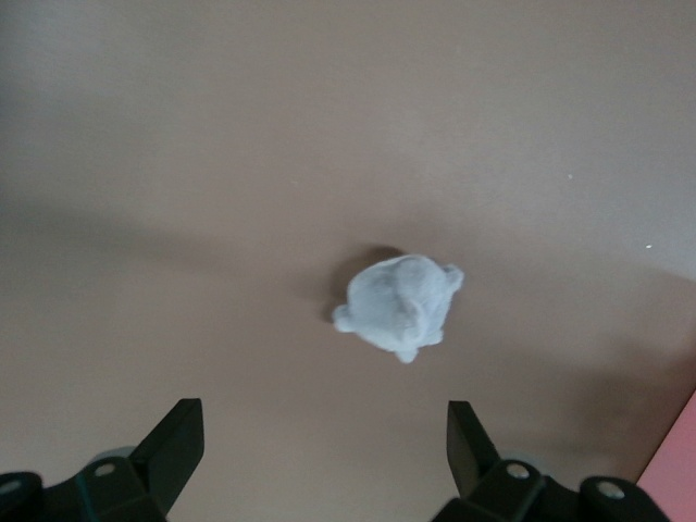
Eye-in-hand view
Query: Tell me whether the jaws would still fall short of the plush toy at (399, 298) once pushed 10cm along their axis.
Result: yes
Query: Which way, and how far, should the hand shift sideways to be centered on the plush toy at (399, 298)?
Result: right by 0.050m
